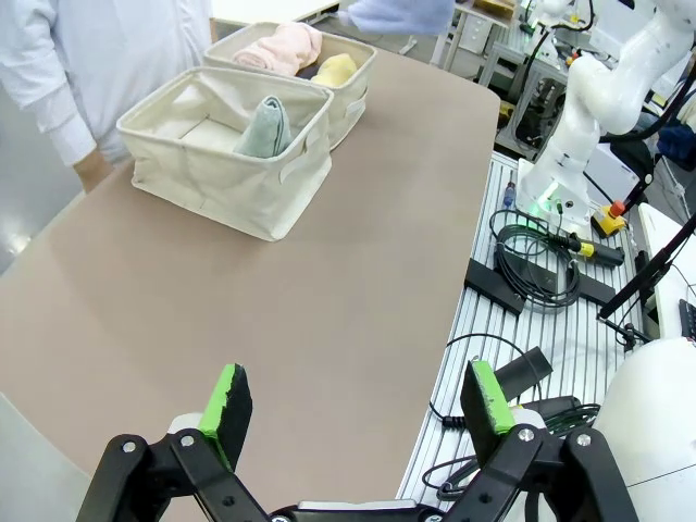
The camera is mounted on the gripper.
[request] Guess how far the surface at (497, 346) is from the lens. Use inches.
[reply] 26.8
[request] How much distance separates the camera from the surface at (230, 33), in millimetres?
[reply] 1176
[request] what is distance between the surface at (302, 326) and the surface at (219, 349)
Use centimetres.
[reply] 10.6
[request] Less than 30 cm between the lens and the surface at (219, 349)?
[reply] No.
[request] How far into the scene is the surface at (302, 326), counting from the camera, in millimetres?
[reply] 479
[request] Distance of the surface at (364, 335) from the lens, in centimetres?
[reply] 48.5
